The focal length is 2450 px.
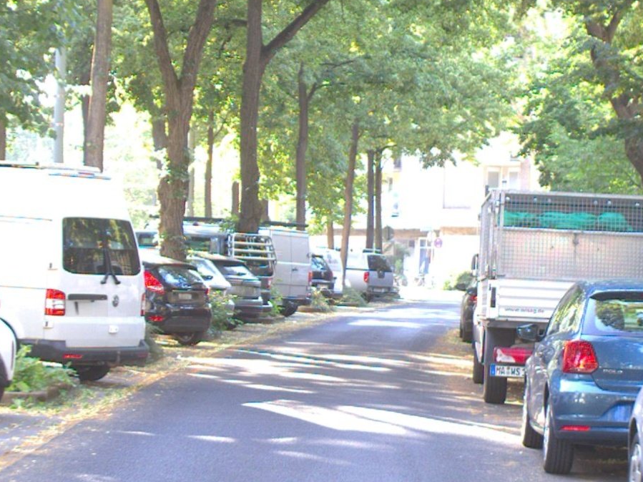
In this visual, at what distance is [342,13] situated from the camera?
181 feet

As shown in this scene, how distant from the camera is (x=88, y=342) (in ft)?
88.7

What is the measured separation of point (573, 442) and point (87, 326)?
34.1ft

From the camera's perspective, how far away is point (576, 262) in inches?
1085

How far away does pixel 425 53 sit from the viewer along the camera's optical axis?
67.8 metres

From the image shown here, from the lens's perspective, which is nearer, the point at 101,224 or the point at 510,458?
the point at 510,458

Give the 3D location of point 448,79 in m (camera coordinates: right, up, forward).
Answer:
(3.45, 4.35, 66.55)

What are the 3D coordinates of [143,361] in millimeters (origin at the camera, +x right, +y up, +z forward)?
(-2012, -1353, 27602)

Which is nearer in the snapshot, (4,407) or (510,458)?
(510,458)

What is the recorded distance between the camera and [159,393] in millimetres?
27423

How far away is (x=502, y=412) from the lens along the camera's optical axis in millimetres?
25158

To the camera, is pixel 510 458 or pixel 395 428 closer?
pixel 510 458

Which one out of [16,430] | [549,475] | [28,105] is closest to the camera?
[549,475]

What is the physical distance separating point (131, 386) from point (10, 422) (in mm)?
6675

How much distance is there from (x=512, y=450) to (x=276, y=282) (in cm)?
2916

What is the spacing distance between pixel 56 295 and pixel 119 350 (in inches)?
38.9

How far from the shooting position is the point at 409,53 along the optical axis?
6605 centimetres

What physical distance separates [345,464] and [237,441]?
6.29ft

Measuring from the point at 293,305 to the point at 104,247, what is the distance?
1094 inches

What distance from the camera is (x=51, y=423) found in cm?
2233

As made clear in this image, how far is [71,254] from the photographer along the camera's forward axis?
1066 inches

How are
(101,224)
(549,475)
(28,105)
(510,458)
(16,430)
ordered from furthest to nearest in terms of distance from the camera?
(101,224), (28,105), (16,430), (510,458), (549,475)

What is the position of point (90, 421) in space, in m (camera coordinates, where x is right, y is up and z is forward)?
(-2.14, -1.67, 22.67)
